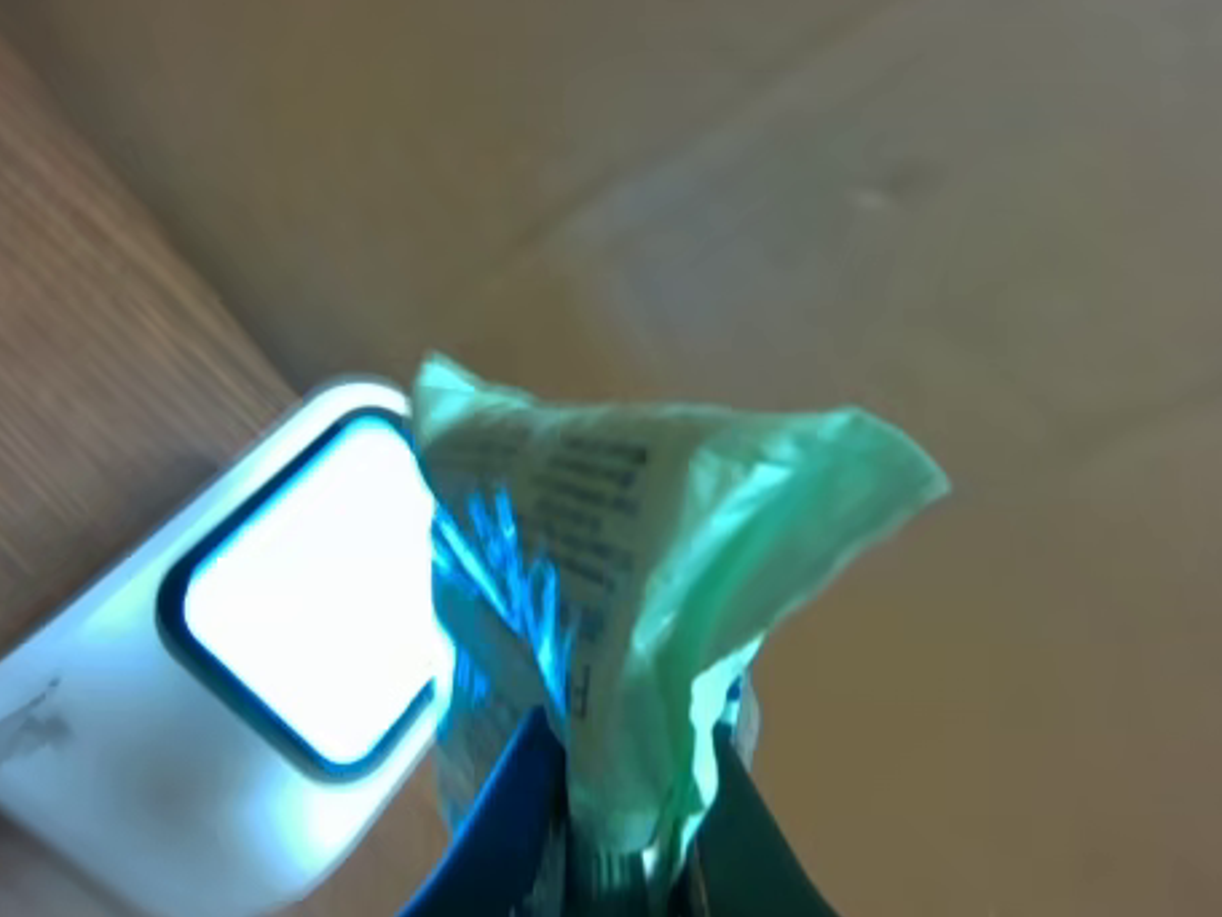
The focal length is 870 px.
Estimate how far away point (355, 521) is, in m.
0.231
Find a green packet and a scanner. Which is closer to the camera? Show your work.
Green packet: at (647, 561), depth ≈ 8.0 cm
Scanner: at (301, 615), depth ≈ 21.7 cm
Compare the depths: 8.0 < 21.7
Closer: green packet
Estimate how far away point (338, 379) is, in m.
0.337
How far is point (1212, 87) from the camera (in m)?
0.212
